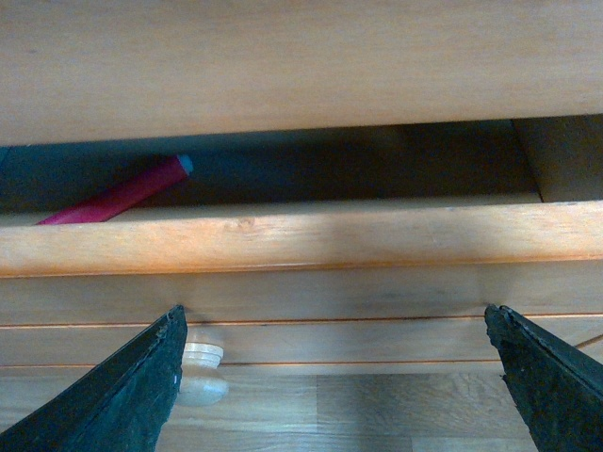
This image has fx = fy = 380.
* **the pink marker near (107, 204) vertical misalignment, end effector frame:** 2.3 cm down
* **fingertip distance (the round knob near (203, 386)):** 4.7 cm
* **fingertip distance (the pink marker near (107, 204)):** 16.4 cm
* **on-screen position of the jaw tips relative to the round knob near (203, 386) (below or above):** above
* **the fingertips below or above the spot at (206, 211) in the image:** below
